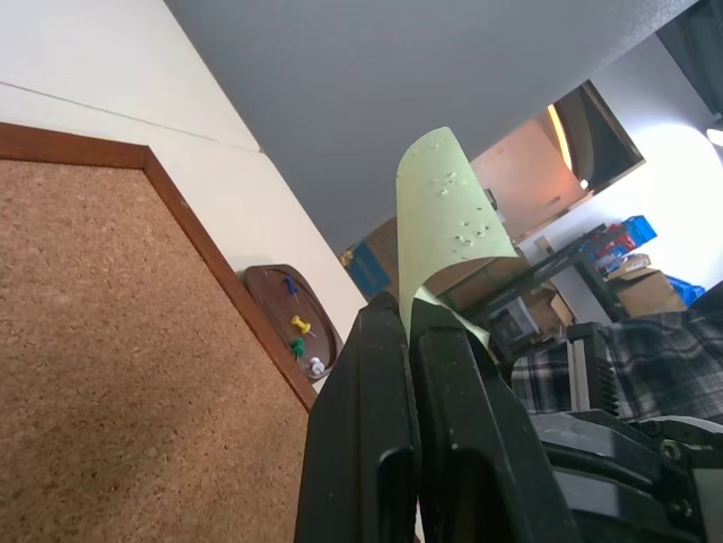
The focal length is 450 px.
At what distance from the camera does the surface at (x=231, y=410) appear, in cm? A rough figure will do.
20 centimetres
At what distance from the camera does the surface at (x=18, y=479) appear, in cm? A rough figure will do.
12 centimetres
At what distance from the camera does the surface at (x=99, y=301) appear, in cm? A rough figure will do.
17 centimetres
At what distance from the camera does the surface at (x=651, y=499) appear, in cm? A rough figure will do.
10 centimetres
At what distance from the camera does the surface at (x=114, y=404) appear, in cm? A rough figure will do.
15 centimetres
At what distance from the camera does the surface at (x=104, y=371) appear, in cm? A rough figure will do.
16 centimetres
